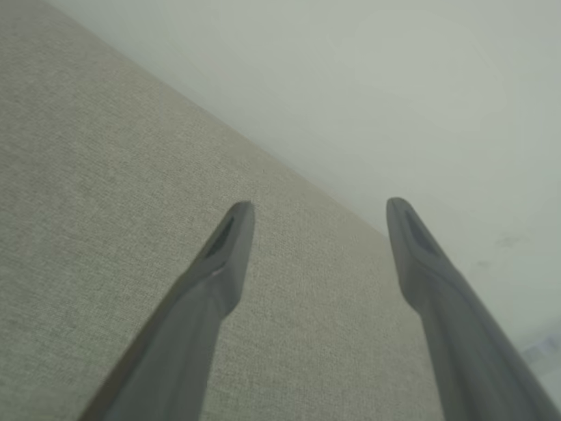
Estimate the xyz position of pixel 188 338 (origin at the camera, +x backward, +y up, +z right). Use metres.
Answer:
(-0.070, -0.025, -0.018)

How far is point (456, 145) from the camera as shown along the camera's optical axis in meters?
0.631

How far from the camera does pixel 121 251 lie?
23.3 cm

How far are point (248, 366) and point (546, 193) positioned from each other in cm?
79.3

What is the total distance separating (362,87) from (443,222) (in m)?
0.389

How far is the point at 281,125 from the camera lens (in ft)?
2.065

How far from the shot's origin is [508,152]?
0.631 metres

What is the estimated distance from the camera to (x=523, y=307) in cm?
92.9

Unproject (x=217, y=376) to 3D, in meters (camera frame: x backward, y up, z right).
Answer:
(-0.218, -0.101, -0.037)

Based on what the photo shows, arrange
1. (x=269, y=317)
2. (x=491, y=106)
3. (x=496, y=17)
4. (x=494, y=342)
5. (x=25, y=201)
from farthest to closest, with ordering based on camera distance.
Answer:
1. (x=491, y=106)
2. (x=496, y=17)
3. (x=269, y=317)
4. (x=25, y=201)
5. (x=494, y=342)

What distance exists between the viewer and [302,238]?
14.34 inches

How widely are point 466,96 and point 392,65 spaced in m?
0.159

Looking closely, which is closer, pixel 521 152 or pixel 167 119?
pixel 167 119

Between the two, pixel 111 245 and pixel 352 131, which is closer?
pixel 111 245

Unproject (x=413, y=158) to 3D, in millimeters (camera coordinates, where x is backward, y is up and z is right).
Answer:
(-651, 107, 272)

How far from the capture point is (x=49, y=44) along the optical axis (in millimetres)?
326

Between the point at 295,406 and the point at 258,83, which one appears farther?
the point at 258,83

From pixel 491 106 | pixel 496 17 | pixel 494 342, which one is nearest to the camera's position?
pixel 494 342

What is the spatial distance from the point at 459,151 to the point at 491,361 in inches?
27.03

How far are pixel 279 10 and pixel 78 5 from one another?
0.309 metres

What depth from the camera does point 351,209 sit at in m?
0.736

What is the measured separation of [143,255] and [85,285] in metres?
0.039

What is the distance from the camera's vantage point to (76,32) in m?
0.372
